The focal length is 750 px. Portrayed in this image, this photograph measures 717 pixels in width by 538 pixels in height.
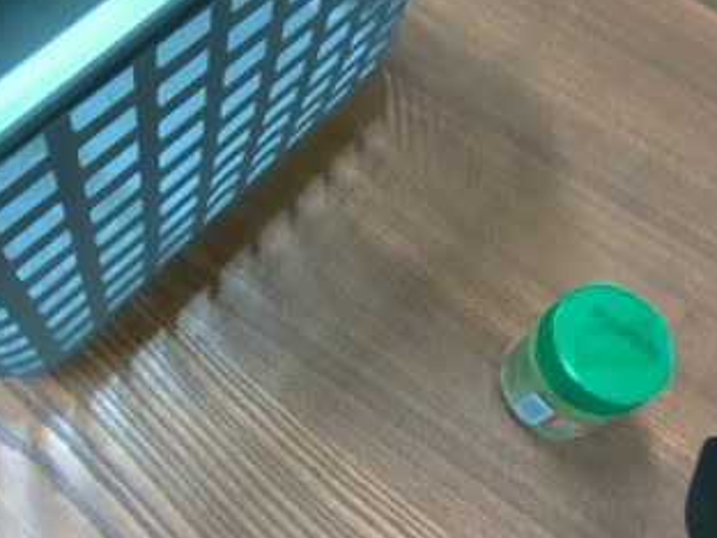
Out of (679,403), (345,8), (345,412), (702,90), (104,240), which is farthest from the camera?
(702,90)

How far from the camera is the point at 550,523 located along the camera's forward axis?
433 mm

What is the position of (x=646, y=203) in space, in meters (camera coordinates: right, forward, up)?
(0.205, 0.542, 0.048)

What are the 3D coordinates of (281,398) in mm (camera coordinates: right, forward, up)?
(-45, 436, -74)

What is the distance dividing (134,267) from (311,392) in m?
0.130

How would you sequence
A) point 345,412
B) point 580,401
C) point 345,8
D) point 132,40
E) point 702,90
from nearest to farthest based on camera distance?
point 132,40 → point 345,8 → point 580,401 → point 345,412 → point 702,90

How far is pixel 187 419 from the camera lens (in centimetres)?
42.2

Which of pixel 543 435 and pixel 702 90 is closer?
pixel 543 435

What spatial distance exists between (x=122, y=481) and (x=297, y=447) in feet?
0.315

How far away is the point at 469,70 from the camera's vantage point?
568mm

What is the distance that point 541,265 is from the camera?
0.504 metres

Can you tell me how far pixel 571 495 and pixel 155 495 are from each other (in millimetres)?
234

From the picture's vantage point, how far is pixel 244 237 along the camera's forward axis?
0.475 metres

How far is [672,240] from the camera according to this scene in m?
0.532

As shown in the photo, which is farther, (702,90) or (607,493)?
(702,90)

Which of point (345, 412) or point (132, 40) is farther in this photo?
point (345, 412)

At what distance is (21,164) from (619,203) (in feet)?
1.417

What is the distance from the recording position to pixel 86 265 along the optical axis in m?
0.317

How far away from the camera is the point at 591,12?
2.029 ft

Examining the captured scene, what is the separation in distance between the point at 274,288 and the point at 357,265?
0.056 m

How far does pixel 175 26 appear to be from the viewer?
0.695ft

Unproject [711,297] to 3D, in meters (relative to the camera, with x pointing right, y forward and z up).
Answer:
(0.237, 0.516, -0.019)

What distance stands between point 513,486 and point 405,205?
188 millimetres
